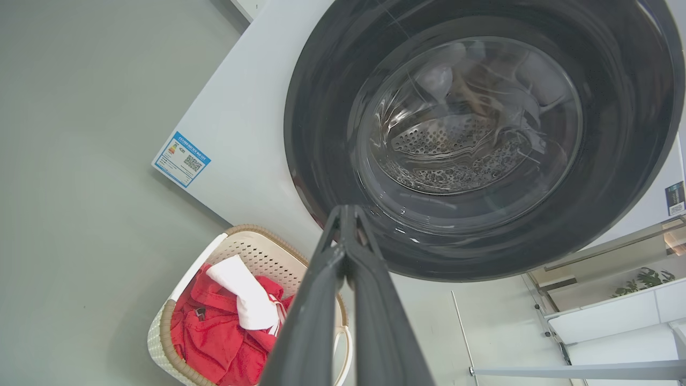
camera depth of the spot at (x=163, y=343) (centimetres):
31
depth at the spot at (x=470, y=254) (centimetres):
47
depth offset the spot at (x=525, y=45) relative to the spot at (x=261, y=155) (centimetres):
-14
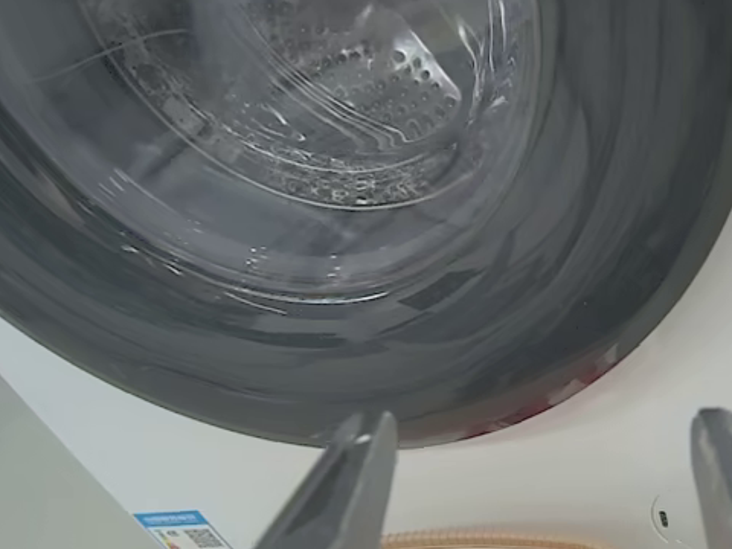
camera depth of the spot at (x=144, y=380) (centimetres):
54
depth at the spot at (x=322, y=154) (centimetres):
49
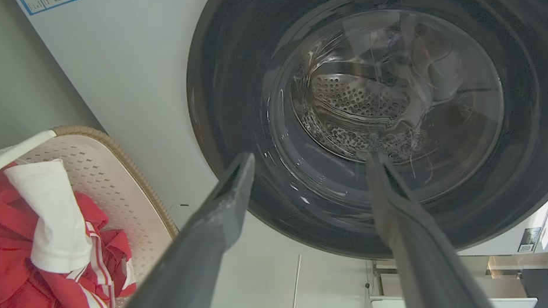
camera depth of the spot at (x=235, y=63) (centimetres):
35
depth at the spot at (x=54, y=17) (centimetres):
40
